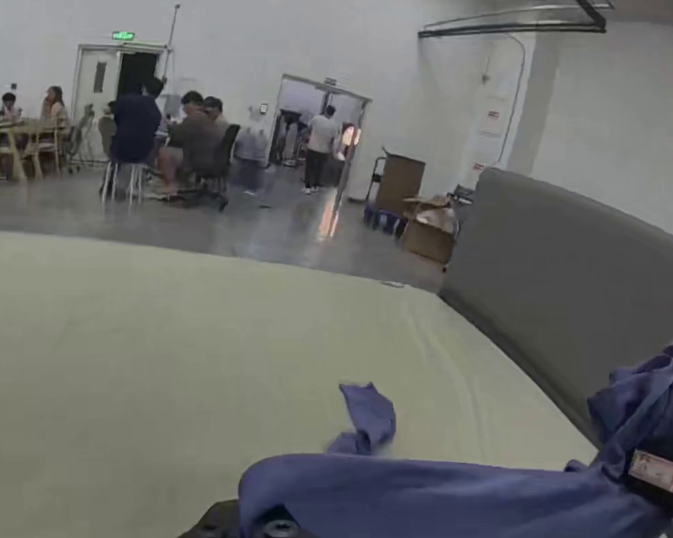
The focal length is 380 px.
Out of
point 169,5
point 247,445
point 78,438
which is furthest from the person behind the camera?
point 169,5

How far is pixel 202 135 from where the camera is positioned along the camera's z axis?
145.56 inches

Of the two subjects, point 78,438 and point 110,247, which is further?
point 110,247

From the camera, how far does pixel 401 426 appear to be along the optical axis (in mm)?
625

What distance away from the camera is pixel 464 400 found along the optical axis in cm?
77.1

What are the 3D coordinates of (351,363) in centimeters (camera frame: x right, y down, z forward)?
(3.5, 19.0, 77.8)

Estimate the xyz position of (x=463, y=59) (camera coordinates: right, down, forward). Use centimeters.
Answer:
(291.3, -451.4, 749.4)

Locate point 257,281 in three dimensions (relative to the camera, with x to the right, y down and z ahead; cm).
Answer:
(-21.6, 3.4, 105.0)

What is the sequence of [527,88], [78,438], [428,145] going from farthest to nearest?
[428,145] → [527,88] → [78,438]

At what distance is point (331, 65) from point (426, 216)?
3.79 metres

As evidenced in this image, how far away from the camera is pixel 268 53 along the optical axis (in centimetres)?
617.9

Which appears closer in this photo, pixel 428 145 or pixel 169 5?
pixel 169 5

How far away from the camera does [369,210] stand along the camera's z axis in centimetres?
605.9

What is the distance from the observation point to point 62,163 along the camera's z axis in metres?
4.37

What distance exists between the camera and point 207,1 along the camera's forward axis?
542.4cm

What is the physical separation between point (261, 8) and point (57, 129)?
4.02 m

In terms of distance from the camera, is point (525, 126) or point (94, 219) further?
point (525, 126)

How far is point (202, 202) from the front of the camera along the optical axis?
13.727ft

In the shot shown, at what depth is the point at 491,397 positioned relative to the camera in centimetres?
82.6

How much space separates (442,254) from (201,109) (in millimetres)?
3185

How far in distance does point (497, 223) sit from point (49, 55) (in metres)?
7.05

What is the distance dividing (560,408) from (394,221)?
5148 mm

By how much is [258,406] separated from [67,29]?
23.677 feet
